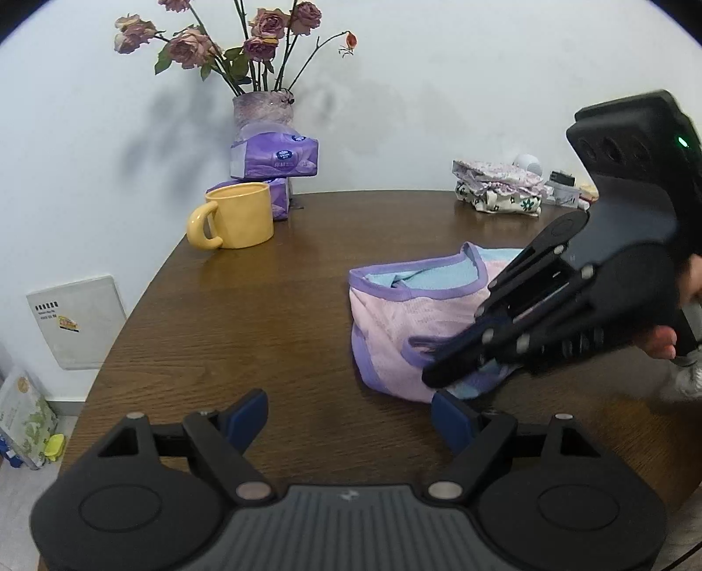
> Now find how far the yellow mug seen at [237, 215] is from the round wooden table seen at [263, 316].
19.4 centimeters
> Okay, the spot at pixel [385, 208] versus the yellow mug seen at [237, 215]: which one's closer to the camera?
The yellow mug seen at [237, 215]
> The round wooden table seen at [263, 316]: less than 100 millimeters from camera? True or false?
False
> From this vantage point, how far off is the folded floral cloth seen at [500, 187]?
58.0 centimeters
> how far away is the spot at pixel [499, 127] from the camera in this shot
71.9 centimeters
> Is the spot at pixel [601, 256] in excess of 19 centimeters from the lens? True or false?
False
